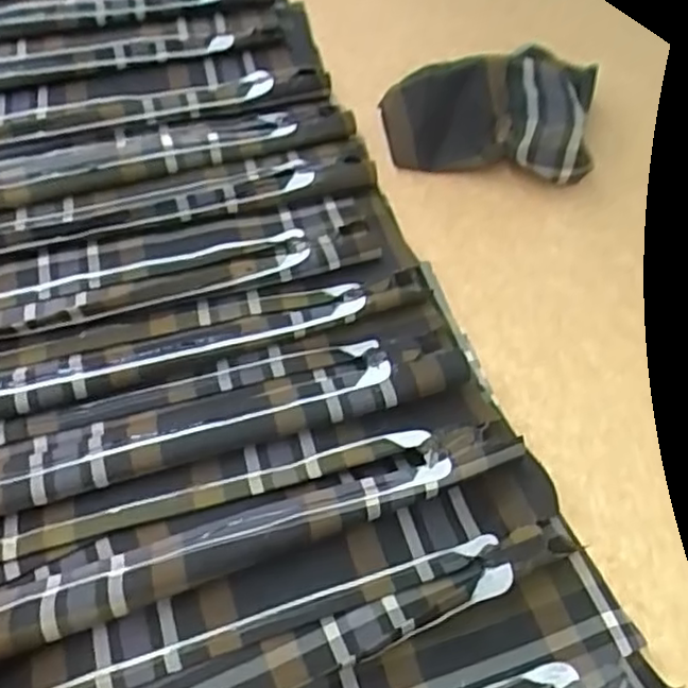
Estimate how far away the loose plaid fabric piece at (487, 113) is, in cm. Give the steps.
Opposite edges: (379, 103), (586, 121)
True span ≈ 13.1 cm
Span in the image = √((586 − 379)² + (121 − 103)²) = 208 px
Focal length ≈ 730 px
Distance = focal length × true span / span in the image = 730 × 13.1 / 208 = 46.0 cm
